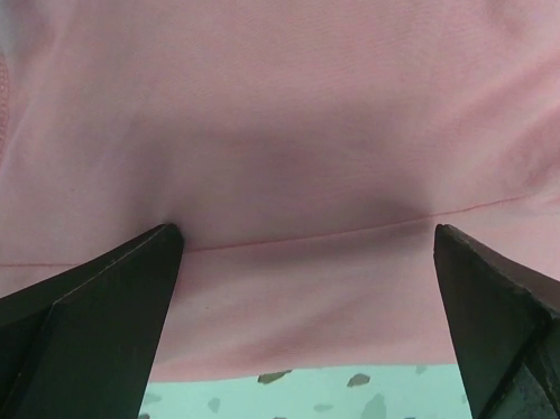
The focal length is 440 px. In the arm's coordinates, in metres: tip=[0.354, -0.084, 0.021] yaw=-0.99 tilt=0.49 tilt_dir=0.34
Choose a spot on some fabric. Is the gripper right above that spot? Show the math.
Fabric: at (305, 76)
Where the gripper would land: (303, 222)
Error right in the image: about 0.002 m
Error up in the image: about 0.052 m
Image right, in the arm's axes = (cos(yaw), sin(yaw)) = (cos(-0.99), sin(-0.99)) = (0.549, -0.836)
Image up, in the arm's axes = (-sin(yaw), cos(yaw)) = (0.836, 0.549)
Move = error right * image right + error up * image up = 0.002 * (0.549, -0.836) + 0.052 * (0.836, 0.549) = (0.045, 0.027) m
Goal = tip + move = (0.354, -0.084) + (0.045, 0.027) = (0.399, -0.057) m
Distance to move = sqrt(0.045^2 + 0.027^2) = 0.052 m
Lined up (within 0.02 m)? 0.052 >= 0.02, so no
